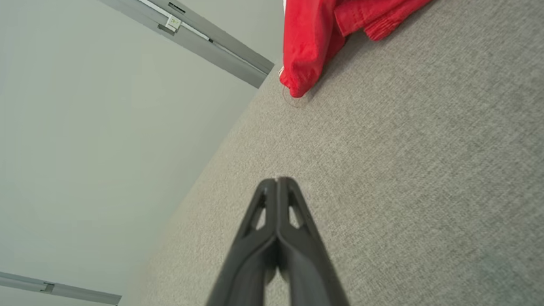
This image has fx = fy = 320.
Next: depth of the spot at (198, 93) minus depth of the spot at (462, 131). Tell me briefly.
532mm behind.

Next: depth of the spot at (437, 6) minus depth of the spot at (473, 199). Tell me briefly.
51mm behind.

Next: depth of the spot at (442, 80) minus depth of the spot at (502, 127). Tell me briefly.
31mm behind.

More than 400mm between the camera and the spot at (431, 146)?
No.

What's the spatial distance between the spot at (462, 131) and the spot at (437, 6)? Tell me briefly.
Just about 85mm.

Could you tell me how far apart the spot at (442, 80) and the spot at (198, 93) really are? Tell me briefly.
Straight line: 576mm.

